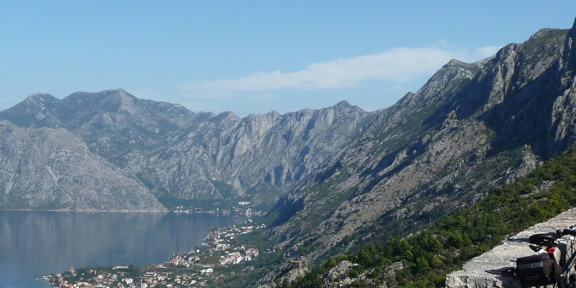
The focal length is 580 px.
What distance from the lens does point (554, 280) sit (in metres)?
4.86

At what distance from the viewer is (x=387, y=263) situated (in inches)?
1185

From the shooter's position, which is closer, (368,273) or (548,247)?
(548,247)

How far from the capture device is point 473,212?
3539 centimetres

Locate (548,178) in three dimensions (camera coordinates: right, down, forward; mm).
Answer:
(16586, 2207, 36940)

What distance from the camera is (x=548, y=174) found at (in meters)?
37.7

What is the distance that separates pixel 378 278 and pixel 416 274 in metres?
2.98

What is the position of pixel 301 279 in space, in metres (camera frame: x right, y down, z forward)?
(0.94, 9.20, 39.77)

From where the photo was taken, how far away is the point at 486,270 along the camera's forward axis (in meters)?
5.16

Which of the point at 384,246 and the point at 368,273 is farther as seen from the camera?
the point at 384,246

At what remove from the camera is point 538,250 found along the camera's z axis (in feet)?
17.3

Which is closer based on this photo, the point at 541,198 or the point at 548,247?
the point at 548,247

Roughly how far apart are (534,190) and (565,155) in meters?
9.95

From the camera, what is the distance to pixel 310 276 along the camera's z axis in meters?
38.4

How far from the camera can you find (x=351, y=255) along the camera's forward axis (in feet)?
128

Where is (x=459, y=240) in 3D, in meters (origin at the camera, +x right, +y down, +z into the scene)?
(8.02, 4.50, 27.26)

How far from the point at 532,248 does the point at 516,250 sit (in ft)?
2.00

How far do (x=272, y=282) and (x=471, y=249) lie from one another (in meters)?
31.8

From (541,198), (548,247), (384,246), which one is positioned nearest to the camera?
(548,247)

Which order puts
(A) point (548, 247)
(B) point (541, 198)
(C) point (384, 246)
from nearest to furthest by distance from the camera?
(A) point (548, 247)
(B) point (541, 198)
(C) point (384, 246)

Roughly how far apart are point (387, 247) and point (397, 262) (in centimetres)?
457

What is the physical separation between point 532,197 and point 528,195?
2674 millimetres

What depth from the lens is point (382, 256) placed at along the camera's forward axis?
32276 mm
